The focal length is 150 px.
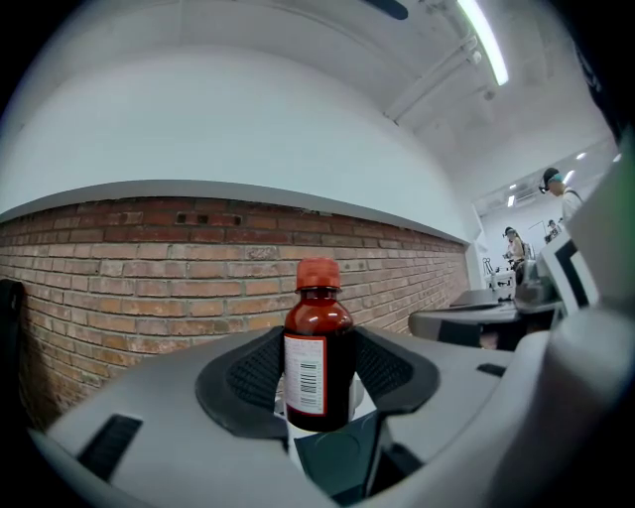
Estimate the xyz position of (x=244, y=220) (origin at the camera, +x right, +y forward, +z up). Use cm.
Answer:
(-26.3, 50.1, 12.0)

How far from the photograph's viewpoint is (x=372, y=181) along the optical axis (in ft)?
2.25

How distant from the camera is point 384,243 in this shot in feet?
2.71

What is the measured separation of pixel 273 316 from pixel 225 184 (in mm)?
441

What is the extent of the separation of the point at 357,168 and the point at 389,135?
90.1 centimetres

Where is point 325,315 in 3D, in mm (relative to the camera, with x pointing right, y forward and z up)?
(6, 98, -42)

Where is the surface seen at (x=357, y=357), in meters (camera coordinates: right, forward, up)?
(0.030, 0.097, -0.078)

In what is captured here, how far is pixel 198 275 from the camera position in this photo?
396 mm

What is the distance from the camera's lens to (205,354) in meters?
0.06

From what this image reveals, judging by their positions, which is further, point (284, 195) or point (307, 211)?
point (307, 211)

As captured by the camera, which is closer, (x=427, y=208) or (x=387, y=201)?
(x=387, y=201)

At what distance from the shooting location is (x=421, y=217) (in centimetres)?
87.3

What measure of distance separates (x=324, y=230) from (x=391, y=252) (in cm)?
46.1

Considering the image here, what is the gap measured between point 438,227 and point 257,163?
1.32 m

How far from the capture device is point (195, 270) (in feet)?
1.29

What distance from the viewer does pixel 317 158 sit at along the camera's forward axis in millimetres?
543

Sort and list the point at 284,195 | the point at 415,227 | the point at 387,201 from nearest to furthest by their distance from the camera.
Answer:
1. the point at 284,195
2. the point at 387,201
3. the point at 415,227

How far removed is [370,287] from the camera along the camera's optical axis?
70.1 centimetres

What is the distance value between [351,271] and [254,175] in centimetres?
54.1

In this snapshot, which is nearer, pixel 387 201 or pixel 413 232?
pixel 387 201

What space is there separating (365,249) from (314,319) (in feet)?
2.28

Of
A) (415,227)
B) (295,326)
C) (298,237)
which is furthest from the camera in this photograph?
(415,227)

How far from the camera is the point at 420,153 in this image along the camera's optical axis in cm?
145.2
